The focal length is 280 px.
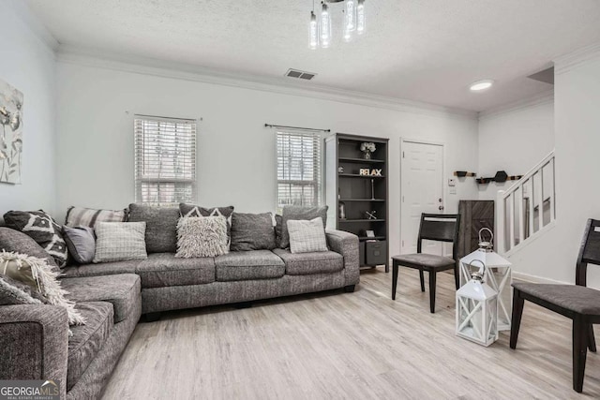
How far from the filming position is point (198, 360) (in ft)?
5.95

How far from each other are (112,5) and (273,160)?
219cm

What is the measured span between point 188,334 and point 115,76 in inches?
114

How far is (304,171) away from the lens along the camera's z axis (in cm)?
401

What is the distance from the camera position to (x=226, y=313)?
2596 millimetres

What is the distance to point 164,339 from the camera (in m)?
2.09

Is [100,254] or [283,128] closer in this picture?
[100,254]

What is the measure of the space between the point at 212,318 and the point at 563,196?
408cm

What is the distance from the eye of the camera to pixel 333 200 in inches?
154

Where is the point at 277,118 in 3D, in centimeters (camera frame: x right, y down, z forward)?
(-30, -112, 386)

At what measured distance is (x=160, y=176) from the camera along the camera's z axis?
132 inches

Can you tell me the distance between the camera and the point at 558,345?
1.99 meters

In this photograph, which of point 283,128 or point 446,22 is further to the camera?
point 283,128

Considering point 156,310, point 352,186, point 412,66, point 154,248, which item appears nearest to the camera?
point 156,310

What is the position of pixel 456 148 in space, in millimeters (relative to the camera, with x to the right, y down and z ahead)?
(2816, -930, 5086)

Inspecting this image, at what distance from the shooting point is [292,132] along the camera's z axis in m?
3.94

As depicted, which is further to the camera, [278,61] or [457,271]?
[278,61]

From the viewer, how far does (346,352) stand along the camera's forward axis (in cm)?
191

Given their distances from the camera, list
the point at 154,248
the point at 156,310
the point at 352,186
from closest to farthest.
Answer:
the point at 156,310 < the point at 154,248 < the point at 352,186

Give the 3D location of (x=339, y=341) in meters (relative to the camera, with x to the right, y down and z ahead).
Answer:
(0.29, 1.04, 2.06)

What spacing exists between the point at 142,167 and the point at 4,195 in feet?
4.10

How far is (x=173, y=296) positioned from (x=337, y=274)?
5.31 feet

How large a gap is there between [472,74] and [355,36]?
1.90 m
